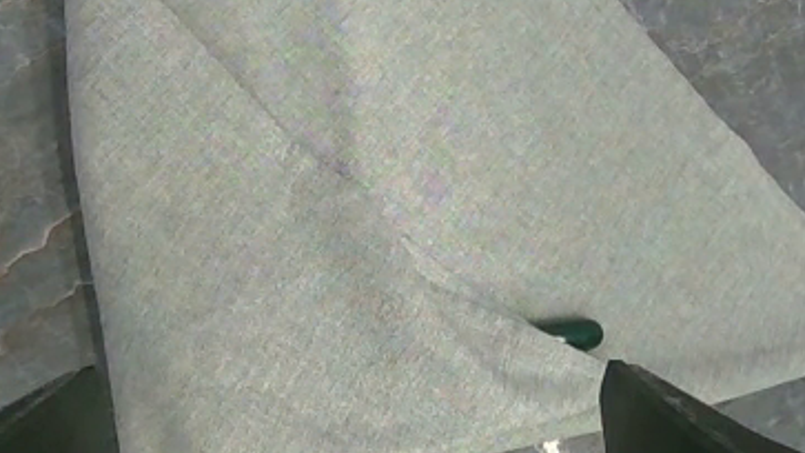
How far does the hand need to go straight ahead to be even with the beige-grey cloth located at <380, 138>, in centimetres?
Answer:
Something like 19.9 cm.
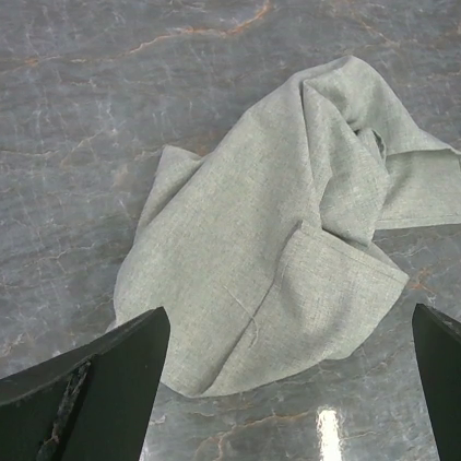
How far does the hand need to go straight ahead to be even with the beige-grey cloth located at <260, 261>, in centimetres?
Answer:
Something like 18.1 cm.
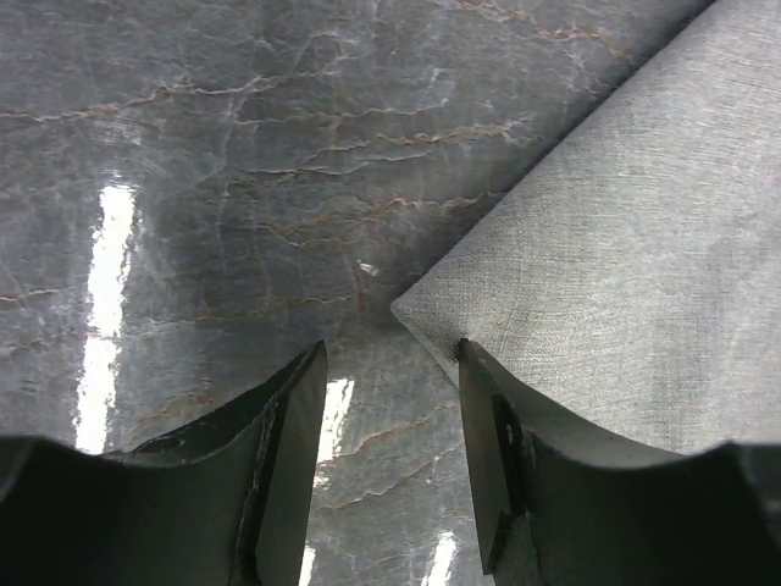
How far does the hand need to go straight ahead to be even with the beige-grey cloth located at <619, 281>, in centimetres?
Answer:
Something like 3.1 cm.
